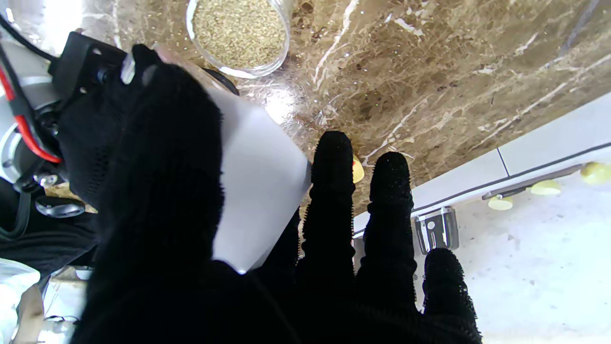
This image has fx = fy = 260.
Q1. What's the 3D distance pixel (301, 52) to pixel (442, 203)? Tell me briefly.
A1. Roughly 53.5 cm in a straight line.

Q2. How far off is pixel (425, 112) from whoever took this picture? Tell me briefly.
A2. About 42.8 cm from the camera.

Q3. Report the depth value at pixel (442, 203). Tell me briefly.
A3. Pixel (442, 203) sits about 66.3 cm away.

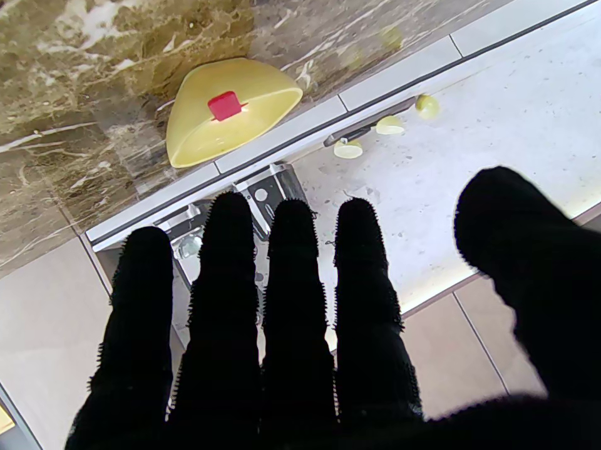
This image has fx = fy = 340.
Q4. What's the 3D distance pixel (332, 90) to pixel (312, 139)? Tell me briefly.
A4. Roughly 15.5 cm in a straight line.

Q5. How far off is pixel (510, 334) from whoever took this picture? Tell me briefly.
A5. About 56.0 cm from the camera.

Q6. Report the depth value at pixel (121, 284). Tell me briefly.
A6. Pixel (121, 284) sits about 9.7 cm away.

